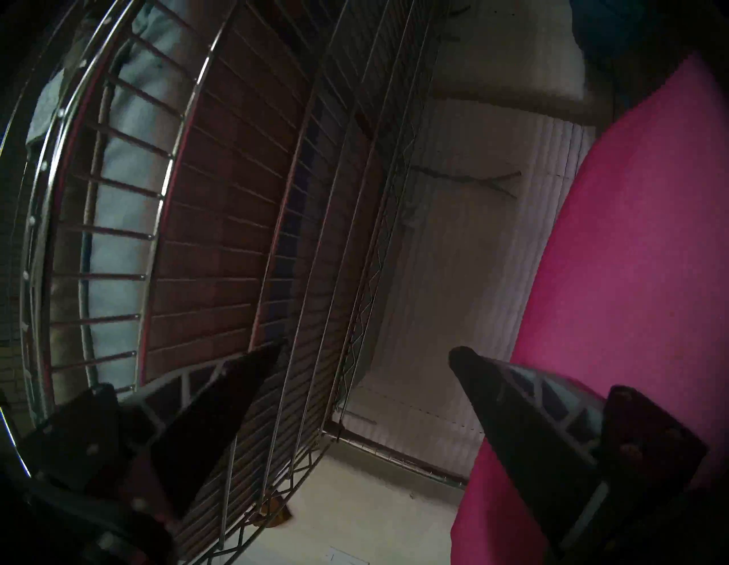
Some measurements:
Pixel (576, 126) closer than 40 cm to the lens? no
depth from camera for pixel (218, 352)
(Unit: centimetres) I'd say 18.8 cm.
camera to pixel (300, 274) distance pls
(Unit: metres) Approximately 0.273 m.
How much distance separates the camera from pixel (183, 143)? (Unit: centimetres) It's about 11.8 cm away.
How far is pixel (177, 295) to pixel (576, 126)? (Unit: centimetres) Somewhere around 74.9 cm.
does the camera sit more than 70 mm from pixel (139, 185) yes
